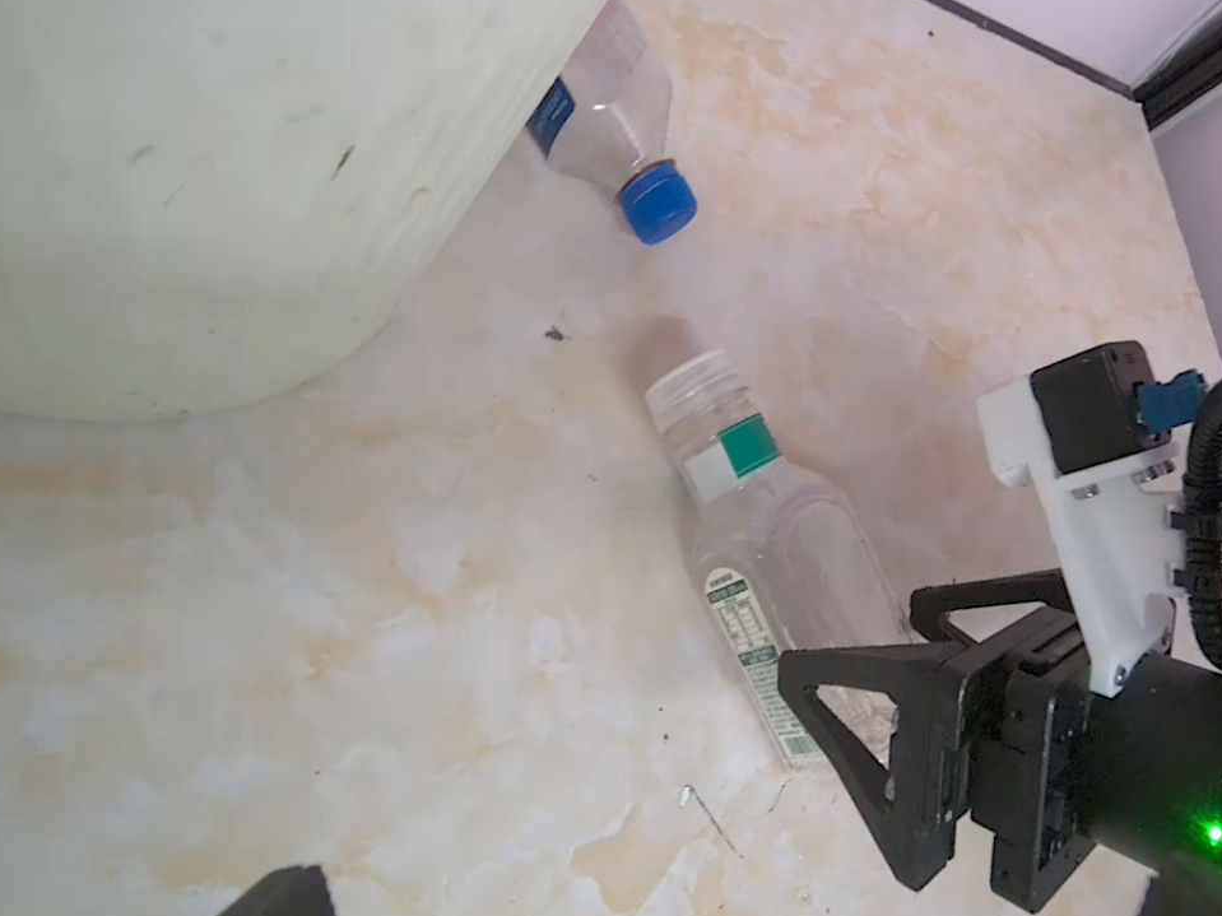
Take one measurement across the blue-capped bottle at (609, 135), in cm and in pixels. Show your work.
True size ≈ 5.7 cm
Endpoints: (555, 167), (670, 99)
Size in the image = sqrt((670 - 555)^2 + (167 - 99)^2) = 134 px
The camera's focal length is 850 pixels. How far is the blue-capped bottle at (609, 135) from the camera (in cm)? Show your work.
Distance = focal length * true size / size in the image = 850 * 5.7 / 134 = 36.2 cm
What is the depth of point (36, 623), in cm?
23.9
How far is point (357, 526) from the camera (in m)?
0.293
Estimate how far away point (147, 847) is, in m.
0.237
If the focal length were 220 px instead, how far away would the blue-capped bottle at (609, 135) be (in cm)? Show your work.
Distance = focal length * true size / size in the image = 220 * 5.7 / 134 = 9.4 cm
